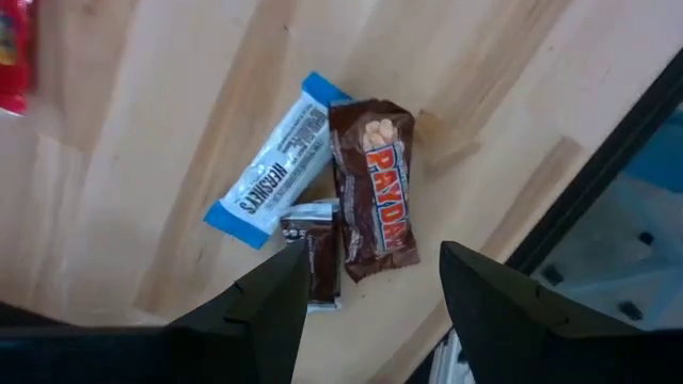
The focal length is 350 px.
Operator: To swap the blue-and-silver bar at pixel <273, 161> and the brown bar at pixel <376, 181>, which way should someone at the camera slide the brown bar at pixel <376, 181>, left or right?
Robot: Left
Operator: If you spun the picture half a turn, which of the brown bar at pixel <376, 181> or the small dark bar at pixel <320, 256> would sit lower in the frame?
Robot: The brown bar
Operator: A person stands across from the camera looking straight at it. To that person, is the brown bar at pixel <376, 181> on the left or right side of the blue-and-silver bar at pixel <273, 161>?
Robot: Left
